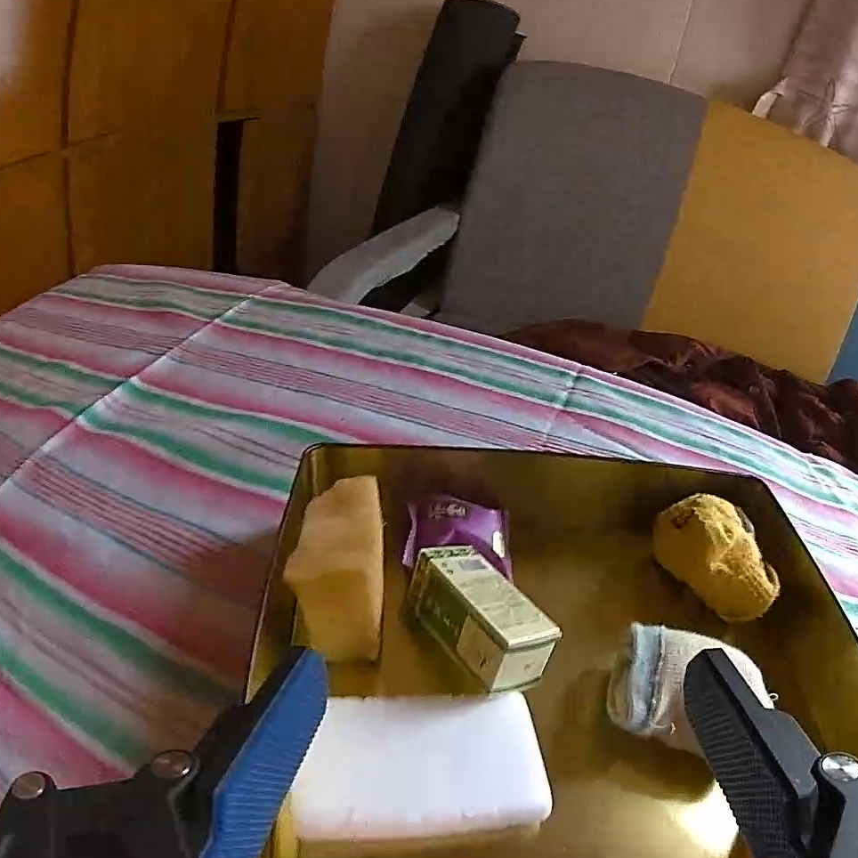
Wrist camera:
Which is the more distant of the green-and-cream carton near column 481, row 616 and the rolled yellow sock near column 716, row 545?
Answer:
rolled yellow sock
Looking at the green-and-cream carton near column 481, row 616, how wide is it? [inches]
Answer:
1.7
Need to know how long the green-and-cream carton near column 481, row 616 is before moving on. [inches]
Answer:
3.0
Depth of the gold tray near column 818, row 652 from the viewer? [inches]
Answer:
10.1
